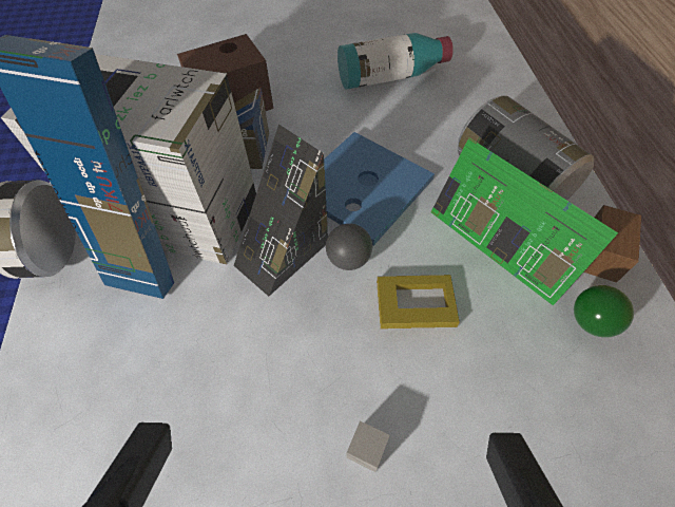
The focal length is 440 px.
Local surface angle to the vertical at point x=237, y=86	0°
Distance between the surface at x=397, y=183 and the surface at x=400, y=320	15.6 cm
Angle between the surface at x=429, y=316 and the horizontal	0°
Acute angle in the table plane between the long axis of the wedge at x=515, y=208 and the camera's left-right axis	48°
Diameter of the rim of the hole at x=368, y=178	2.2 cm
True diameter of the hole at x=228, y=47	2.0 cm
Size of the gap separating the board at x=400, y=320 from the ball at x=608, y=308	9.5 cm
